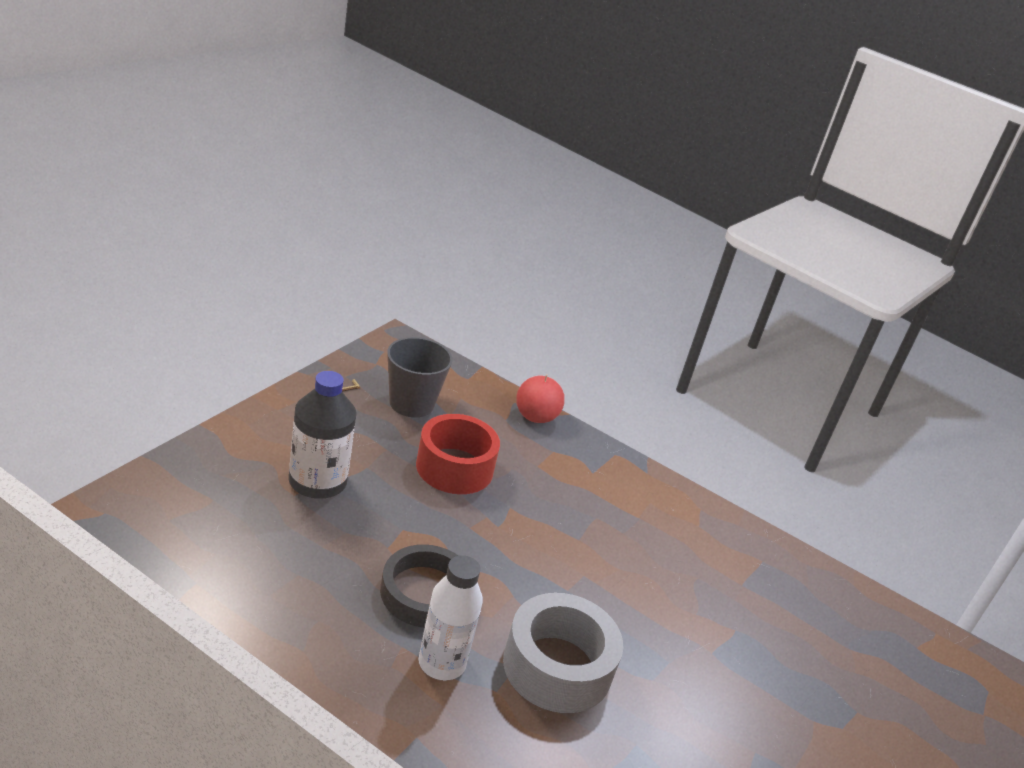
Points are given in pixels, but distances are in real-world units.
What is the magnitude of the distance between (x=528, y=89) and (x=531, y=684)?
3.25m

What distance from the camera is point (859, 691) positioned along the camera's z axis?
1.11m

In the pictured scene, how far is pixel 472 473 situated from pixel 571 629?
0.24 m

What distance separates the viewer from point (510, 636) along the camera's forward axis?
103.0 cm

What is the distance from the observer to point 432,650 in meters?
1.00

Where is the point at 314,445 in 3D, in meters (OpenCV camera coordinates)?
(-0.218, 0.068, 1.151)

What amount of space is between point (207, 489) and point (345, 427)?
0.575ft

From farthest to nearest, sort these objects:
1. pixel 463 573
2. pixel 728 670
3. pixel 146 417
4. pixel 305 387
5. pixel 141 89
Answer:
pixel 141 89 > pixel 146 417 > pixel 305 387 > pixel 728 670 > pixel 463 573

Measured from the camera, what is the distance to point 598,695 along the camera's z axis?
1.02 m

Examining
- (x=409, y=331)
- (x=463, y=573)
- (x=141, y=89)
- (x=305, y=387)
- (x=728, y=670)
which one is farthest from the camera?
(x=141, y=89)

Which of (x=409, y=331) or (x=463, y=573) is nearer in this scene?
(x=463, y=573)

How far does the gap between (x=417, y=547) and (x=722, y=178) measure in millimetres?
2682

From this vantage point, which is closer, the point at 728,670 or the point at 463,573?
the point at 463,573

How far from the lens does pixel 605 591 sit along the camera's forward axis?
1.16 meters

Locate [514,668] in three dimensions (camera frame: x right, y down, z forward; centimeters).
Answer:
(0.2, 27.9, 102.0)

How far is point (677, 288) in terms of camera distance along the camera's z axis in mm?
3150

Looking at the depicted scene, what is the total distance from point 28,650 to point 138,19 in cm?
335.5

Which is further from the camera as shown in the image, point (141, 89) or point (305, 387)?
point (141, 89)

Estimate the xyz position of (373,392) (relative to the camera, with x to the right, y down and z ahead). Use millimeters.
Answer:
(-184, 11, 1382)

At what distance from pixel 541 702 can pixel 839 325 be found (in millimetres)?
2403

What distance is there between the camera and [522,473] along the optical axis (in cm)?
130.4

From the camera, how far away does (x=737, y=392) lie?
273.1cm

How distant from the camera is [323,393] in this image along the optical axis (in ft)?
3.72
